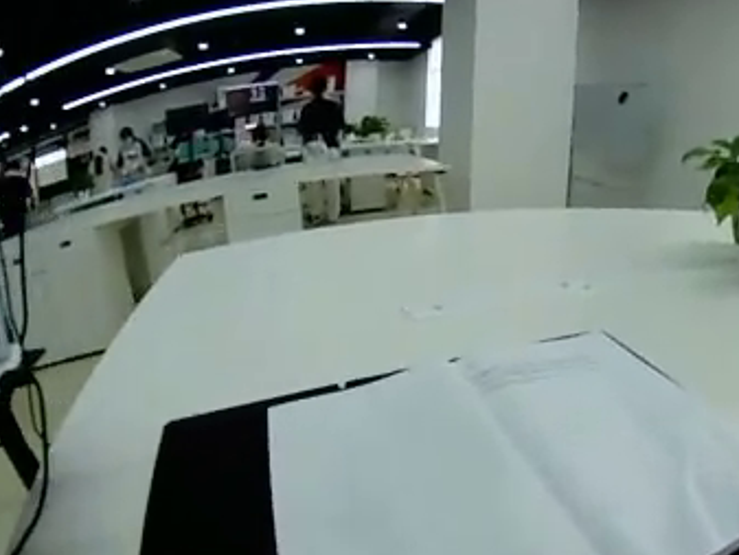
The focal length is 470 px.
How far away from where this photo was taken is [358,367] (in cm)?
47.6

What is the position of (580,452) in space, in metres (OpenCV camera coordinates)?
(0.152, 0.127, 0.294)

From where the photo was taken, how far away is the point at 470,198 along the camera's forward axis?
9.555ft

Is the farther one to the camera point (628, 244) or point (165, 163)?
point (165, 163)

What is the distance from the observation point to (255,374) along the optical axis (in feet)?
1.603

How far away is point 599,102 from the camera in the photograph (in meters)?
3.177

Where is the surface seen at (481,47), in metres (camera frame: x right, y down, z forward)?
(0.584, -1.468, 2.594)

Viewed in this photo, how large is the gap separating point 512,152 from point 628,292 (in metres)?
2.471

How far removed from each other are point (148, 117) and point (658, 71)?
20.844 ft

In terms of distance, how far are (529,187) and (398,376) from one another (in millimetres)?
2818

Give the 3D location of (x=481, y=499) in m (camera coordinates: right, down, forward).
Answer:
(0.070, 0.146, 0.273)

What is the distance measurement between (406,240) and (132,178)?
208.75 inches

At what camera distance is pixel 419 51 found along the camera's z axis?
6.554 meters

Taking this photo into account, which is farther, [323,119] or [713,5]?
[323,119]

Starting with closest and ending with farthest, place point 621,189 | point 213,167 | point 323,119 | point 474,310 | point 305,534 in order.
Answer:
1. point 305,534
2. point 474,310
3. point 621,189
4. point 323,119
5. point 213,167

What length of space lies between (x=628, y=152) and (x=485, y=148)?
44.59 inches

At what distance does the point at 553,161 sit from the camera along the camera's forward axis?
2946 millimetres

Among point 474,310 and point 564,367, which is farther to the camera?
point 474,310

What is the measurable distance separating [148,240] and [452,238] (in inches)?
112.59

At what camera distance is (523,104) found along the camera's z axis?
276.2cm

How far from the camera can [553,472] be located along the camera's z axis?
28.1 centimetres

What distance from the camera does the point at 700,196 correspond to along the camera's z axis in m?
2.333

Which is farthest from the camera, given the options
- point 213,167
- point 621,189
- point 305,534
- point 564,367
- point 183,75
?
point 183,75
